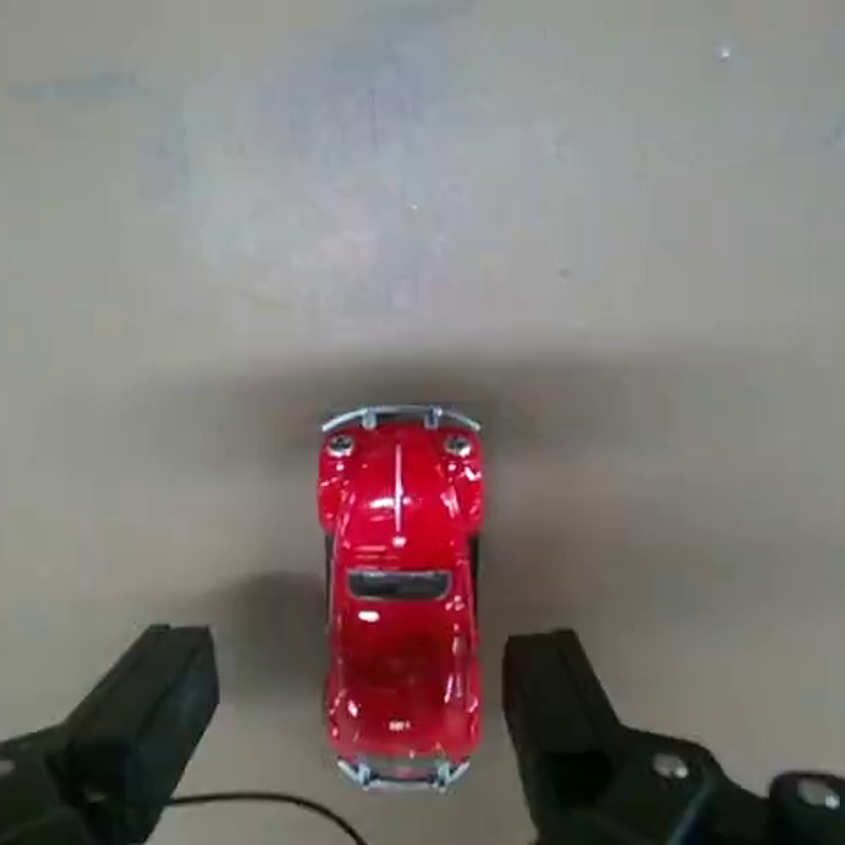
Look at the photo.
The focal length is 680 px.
How wide must the gripper open to fit around the red toy car?

around 0.036 m

Whats the length of the red toy car

around 0.098 m

